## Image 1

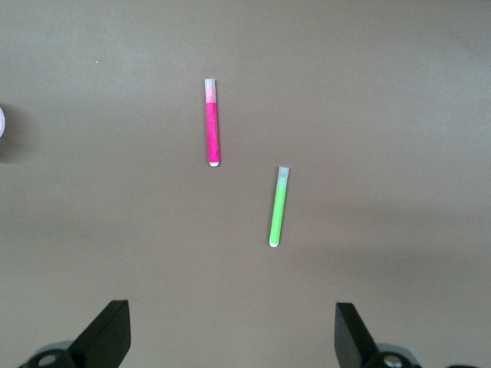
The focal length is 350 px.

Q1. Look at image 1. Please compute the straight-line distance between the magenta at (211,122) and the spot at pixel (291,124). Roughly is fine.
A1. 0.13 m

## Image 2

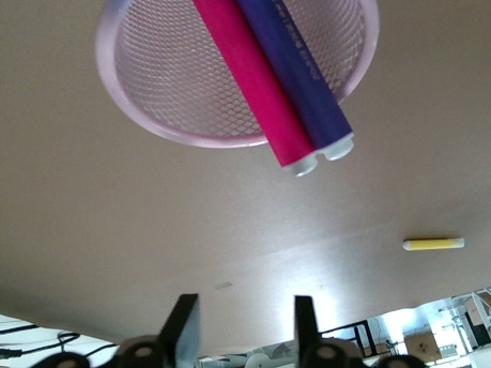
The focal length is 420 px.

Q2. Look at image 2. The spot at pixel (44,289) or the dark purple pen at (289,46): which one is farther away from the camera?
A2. the spot at pixel (44,289)

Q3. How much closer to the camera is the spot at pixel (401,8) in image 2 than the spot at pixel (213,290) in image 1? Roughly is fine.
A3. 0.36 m

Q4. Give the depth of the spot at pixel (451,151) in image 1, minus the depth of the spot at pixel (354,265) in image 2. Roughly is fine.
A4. -0.16 m

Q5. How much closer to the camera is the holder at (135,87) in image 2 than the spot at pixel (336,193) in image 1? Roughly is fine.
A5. 0.41 m

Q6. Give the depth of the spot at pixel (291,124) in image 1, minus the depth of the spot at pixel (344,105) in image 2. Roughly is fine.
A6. 0.23 m

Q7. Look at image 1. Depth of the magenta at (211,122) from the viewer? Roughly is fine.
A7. 0.54 m

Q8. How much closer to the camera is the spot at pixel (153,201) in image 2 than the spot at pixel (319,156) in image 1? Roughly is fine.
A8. 0.16 m

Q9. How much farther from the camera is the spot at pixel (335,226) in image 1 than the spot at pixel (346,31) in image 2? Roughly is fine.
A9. 0.43 m

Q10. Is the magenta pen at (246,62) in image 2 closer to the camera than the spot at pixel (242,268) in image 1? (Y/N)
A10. Y

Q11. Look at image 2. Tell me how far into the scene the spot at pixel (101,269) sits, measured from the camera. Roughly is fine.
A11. 0.51 m

